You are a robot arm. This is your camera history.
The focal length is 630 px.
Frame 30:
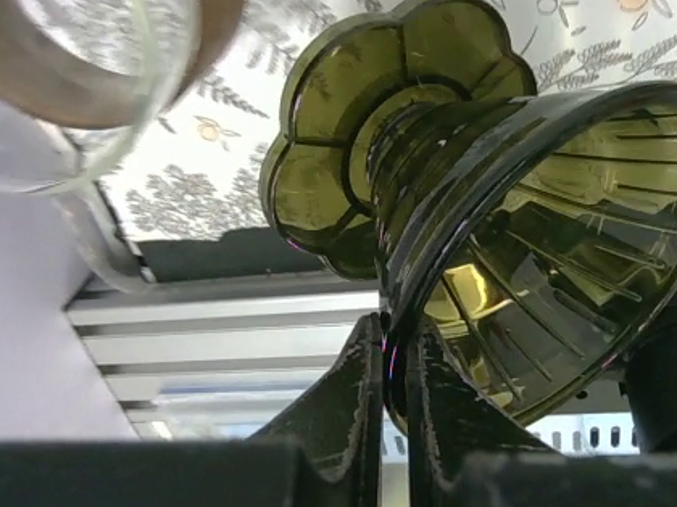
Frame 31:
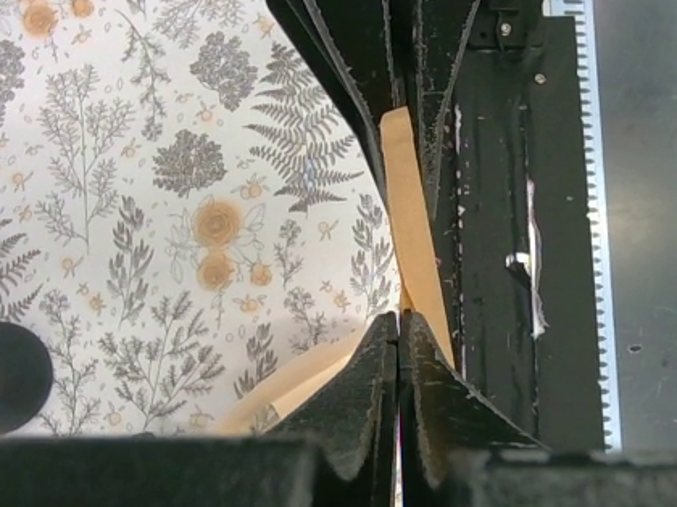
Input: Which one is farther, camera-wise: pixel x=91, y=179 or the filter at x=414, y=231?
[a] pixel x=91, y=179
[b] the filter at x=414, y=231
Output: [a]
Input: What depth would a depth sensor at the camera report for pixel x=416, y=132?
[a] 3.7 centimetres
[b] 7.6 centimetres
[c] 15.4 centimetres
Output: [c]
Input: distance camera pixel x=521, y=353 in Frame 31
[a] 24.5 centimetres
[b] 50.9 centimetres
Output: [b]
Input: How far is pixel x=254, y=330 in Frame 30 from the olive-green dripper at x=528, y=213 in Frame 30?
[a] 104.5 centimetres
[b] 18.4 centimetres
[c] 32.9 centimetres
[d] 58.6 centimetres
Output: [b]
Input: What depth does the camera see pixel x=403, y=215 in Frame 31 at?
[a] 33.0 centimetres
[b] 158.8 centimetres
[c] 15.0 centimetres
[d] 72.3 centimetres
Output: [c]
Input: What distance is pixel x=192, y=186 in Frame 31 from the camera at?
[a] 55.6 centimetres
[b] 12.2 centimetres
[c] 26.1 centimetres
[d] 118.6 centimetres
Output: [a]
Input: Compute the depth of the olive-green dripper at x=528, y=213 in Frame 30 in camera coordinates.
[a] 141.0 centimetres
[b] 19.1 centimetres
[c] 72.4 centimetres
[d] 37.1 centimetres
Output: [b]
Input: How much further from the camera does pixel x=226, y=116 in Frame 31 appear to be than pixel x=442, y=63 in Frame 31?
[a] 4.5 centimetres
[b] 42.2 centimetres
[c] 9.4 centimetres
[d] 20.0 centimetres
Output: [b]
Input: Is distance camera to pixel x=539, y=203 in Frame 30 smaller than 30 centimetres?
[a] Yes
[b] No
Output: [a]
